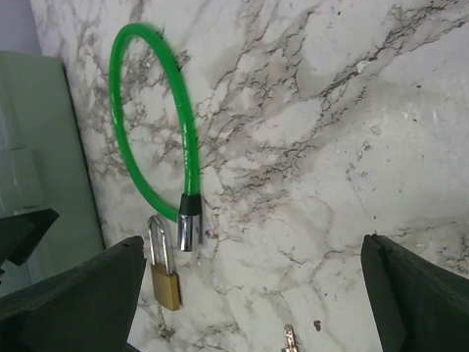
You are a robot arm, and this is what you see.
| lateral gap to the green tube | 5.5 inches left |
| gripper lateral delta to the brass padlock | 4.7 inches left |
